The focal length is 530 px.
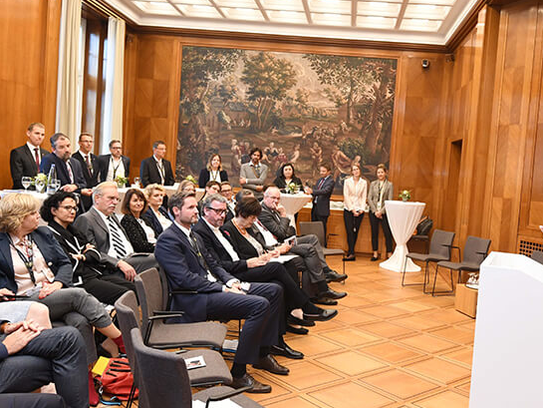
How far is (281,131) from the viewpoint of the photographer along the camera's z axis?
1209cm

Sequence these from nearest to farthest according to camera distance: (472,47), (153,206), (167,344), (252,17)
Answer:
(167,344), (153,206), (472,47), (252,17)

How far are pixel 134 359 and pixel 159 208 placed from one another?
13.0 feet

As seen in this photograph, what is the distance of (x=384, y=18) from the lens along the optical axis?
10512mm

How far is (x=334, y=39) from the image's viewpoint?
11.6 meters

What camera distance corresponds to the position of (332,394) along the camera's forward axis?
13.4 feet

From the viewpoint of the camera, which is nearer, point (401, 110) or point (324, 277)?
point (324, 277)

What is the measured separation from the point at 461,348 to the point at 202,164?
8122mm

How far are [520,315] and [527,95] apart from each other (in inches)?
248

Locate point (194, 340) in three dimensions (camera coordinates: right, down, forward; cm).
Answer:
(-52, 93, 366)

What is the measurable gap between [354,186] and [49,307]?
7.90 metres

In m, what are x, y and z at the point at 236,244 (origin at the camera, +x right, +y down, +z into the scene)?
(-0.35, 0.42, 5.49)

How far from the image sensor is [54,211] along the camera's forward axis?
15.3ft

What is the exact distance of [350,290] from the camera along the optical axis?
7830 mm

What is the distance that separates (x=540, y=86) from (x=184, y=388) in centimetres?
730

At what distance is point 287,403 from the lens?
389 centimetres

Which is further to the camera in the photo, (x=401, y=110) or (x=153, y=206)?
(x=401, y=110)

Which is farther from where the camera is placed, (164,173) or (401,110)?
(401,110)

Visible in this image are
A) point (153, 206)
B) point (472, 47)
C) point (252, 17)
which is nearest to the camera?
point (153, 206)

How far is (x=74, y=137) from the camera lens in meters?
9.52

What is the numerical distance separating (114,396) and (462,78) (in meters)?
8.82

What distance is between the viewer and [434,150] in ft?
38.9

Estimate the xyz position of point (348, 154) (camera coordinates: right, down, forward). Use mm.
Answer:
(1754, -1137, 11934)
